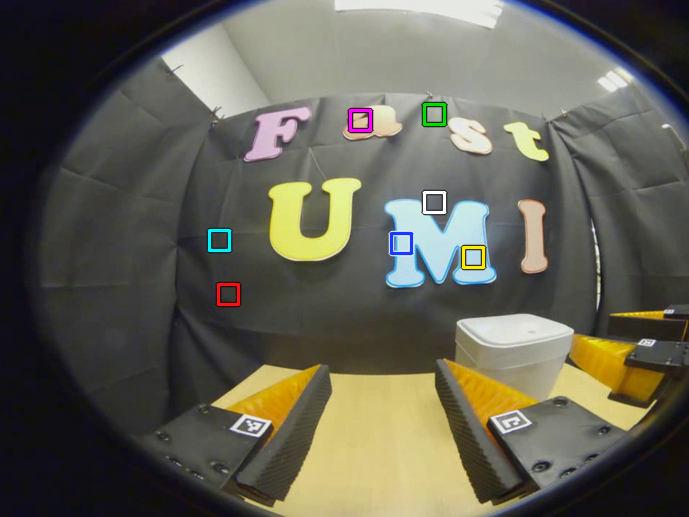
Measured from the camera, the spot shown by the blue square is 0.756 m away.
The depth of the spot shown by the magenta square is 0.840 m.
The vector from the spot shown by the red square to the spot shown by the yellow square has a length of 0.932 m.
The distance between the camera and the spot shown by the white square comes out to 0.762 m.
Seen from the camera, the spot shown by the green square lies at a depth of 0.778 m.
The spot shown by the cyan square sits 0.821 m from the camera.
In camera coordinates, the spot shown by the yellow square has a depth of 0.721 m.
